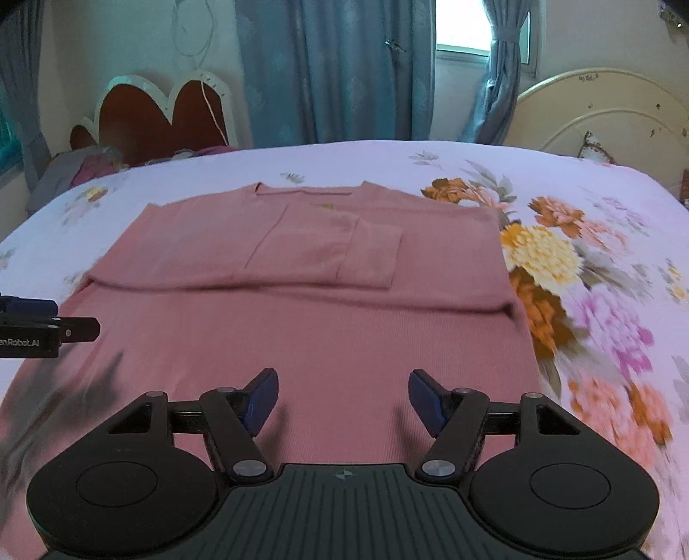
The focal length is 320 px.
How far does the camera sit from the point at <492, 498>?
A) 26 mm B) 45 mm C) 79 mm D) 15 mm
B)
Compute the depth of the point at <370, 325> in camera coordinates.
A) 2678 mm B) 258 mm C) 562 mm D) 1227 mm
B)
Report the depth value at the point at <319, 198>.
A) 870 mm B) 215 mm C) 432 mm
C)
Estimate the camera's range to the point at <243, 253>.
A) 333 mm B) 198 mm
A)
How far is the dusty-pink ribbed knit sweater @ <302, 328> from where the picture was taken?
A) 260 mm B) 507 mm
A)
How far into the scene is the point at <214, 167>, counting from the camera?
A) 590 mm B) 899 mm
A)
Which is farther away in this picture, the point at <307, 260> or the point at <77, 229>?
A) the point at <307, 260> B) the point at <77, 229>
B)
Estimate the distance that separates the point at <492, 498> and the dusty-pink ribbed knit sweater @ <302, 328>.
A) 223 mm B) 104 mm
A)
